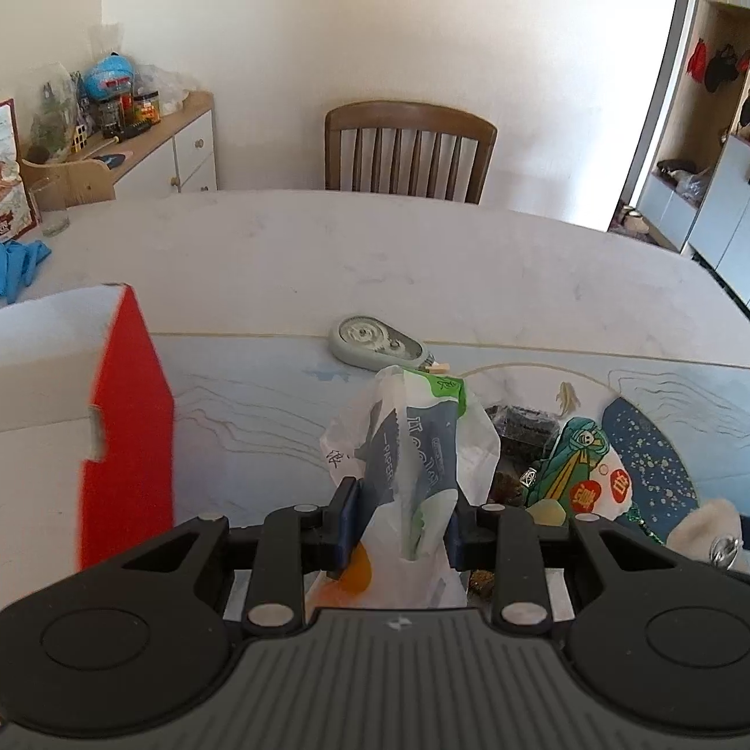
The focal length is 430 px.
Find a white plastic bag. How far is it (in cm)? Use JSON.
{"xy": [412, 456], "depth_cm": 13.4}
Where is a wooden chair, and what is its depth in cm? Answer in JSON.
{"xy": [409, 153], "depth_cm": 104.3}
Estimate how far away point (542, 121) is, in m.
1.028
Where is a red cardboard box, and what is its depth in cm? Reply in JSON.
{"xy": [126, 416], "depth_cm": 18.3}
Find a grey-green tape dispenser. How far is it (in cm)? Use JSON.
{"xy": [374, 347], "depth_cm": 32.8}
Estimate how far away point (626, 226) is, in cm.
241.5
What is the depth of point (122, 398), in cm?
18.2
